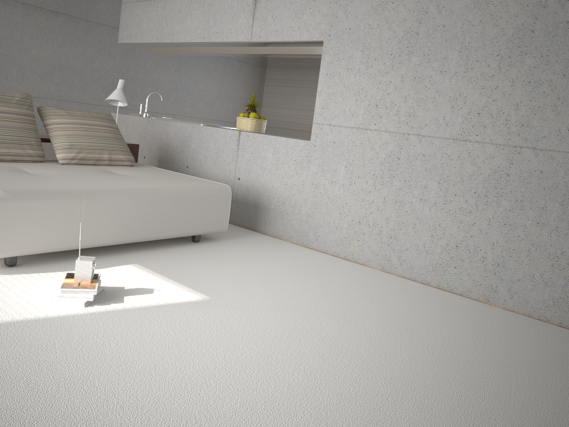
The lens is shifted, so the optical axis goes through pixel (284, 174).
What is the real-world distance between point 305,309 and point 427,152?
1.72 meters

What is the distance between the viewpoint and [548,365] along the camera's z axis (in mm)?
2695

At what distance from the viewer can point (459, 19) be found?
3.83 metres

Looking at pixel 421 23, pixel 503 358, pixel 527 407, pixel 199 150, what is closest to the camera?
pixel 527 407

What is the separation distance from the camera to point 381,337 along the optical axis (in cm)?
278

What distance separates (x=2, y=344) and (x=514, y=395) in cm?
234

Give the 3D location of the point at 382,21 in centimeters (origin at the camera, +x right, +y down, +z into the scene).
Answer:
(85, -131, 424)

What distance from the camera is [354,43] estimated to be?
174 inches

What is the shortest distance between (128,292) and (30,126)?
2.23 metres

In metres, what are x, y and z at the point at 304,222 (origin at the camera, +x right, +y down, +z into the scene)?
(0.19, 0.47, 4.75)

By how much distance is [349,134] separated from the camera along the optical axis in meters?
4.44

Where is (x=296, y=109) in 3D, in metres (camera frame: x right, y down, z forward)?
(0.24, -1.30, 9.96)

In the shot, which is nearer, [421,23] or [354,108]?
[421,23]

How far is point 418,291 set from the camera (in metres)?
3.75

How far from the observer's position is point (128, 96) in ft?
26.3

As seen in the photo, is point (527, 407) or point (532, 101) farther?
point (532, 101)

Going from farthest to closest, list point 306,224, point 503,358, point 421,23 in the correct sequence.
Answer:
1. point 306,224
2. point 421,23
3. point 503,358

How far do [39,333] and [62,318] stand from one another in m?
0.19

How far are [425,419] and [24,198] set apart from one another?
2.58m

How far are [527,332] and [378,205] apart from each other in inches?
59.7

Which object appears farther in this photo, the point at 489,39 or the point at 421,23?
the point at 421,23

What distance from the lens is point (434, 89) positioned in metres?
3.95

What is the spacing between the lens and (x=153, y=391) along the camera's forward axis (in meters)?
1.96
